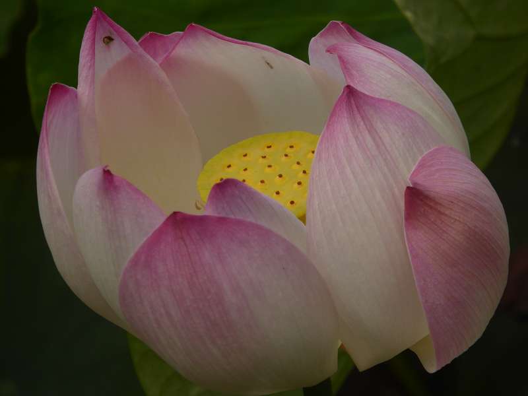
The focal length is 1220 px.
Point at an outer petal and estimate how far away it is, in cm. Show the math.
Position in the image: (367, 223)
Edge pixels: (363, 94), (371, 363)
Apparent size = sqrt((371 - 363)**2 + (363 - 94)**2) = 269 px
Real size ~ 7.3 cm
Depth = focal length * real size / apparent size = 1220 * 7.3 / 269 = 33.1 cm
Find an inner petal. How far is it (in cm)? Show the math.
Position in the image: (245, 90)
Edge pixels: (161, 66), (331, 107)
Apparent size = sqrt((331 - 161)**2 + (107 - 66)**2) = 175 px
Real size ~ 6.0 cm
Depth = focal length * real size / apparent size = 1220 * 6.0 / 175 = 41.8 cm
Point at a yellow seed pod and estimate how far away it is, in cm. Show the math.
Position in the image: (266, 167)
Edge pixels: (202, 169), (311, 165)
Apparent size = sqrt((311 - 202)**2 + (169 - 165)**2) = 109 px
Real size ~ 3.6 cm
Depth = focal length * real size / apparent size = 1220 * 3.6 / 109 = 40.3 cm
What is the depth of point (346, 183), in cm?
32.9
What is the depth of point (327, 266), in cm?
32.8
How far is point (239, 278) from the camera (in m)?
0.32
